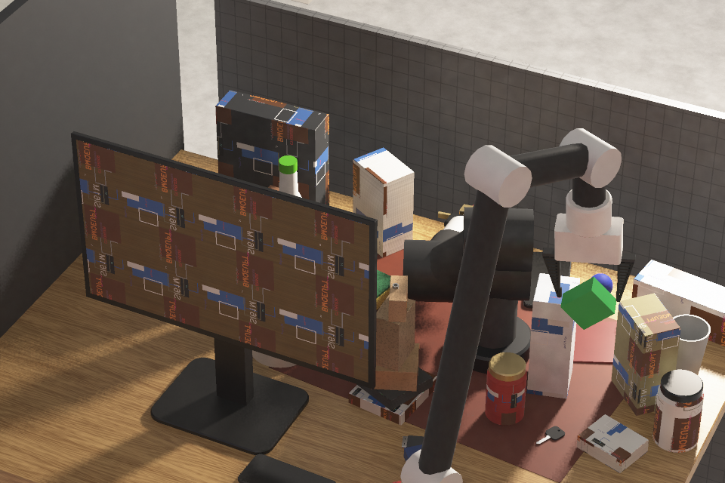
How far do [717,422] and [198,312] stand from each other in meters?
0.860

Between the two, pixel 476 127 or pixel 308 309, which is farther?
pixel 476 127

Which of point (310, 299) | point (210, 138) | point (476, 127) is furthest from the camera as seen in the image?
point (210, 138)

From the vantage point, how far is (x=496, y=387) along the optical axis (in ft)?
10.970

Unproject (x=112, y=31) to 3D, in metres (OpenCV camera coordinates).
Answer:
(-0.432, -0.363, 3.642)

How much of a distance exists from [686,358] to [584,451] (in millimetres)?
249

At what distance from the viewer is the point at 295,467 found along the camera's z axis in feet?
10.833

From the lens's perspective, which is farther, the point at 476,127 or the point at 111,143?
the point at 476,127

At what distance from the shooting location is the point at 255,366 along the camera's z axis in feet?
11.513

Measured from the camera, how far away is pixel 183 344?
3.554 metres

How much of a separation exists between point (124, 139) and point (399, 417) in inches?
31.00

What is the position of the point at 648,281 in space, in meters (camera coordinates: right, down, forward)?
(0.485, 0.067, 3.587)

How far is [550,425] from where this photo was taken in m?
3.394

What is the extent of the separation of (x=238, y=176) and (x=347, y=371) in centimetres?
58.3

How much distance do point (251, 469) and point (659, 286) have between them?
783 millimetres

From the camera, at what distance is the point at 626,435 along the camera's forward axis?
3338 millimetres

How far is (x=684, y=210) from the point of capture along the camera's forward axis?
3.818 metres

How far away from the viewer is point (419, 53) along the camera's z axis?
388.3cm

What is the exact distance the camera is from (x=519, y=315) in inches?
142.49

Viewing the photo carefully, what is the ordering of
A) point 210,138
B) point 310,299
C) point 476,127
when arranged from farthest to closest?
point 210,138 > point 476,127 > point 310,299

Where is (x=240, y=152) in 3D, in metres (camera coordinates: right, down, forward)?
(-0.212, -0.155, 3.669)

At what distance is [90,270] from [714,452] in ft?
4.525
